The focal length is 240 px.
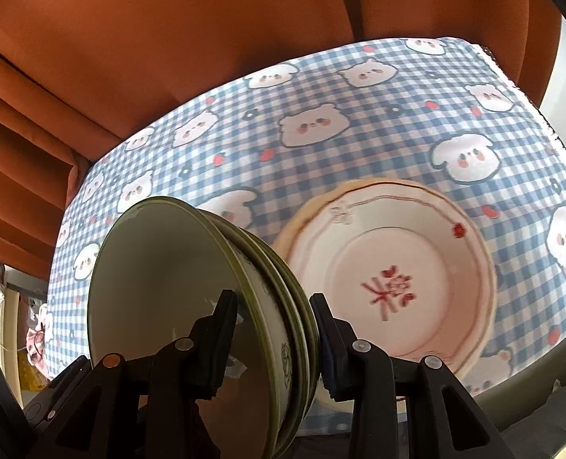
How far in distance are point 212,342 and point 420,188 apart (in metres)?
0.197

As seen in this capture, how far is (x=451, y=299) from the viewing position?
161mm

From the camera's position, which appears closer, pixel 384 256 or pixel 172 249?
pixel 172 249

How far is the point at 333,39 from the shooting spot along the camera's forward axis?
0.369m

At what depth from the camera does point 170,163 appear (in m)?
0.388

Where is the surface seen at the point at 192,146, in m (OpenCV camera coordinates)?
(-0.152, -0.143, 0.379)

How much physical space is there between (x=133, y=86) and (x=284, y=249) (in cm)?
48.6

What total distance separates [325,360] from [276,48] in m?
0.508

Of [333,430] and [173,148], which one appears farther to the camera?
[173,148]

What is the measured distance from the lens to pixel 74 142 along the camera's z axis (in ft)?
1.389

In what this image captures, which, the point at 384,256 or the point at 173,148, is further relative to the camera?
the point at 173,148

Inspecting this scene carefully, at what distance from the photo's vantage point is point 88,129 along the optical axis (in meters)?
0.421

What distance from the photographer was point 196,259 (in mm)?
120

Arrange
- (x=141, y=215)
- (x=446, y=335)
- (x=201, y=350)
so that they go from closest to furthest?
1. (x=201, y=350)
2. (x=141, y=215)
3. (x=446, y=335)

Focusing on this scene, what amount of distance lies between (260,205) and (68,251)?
50.9 cm

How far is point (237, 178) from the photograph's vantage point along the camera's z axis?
322 mm

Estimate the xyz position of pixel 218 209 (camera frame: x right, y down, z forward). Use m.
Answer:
(-0.083, -0.026, 0.310)

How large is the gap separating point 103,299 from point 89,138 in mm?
583

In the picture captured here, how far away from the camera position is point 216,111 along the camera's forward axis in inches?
16.28

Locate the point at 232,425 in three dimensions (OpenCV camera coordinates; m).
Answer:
(-0.024, 0.098, 0.092)

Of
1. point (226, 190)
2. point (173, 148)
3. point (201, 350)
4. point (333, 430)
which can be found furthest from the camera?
point (173, 148)

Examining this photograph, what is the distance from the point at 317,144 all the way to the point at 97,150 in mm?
583

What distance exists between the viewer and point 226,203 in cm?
31.0
